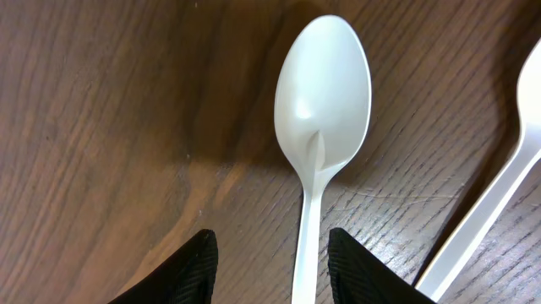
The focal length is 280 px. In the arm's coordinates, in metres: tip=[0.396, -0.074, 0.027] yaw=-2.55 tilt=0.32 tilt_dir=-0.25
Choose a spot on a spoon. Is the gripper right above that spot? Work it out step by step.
Spoon: pixel (322, 101)
Where the gripper would land: (285, 208)
Error right in the image ~ 0.015 m
Error up in the image ~ 0.050 m
Image right, in the arm's axes = (cos(yaw), sin(yaw)) = (cos(-2.55), sin(-2.55)) = (-0.830, -0.558)
Image up, in the arm's axes = (-sin(yaw), cos(yaw)) = (0.558, -0.830)
Move = error right * image right + error up * image up = 0.015 * (-0.830, -0.558) + 0.050 * (0.558, -0.830) = (0.015, -0.050) m
Goal = tip + move = (0.396, -0.074) + (0.015, -0.050) = (0.411, -0.124) m
Length of the move = sqrt(0.015**2 + (-0.050)**2) = 0.052 m
Lined up (within 0.02 m)? 0.052 >= 0.02, so no
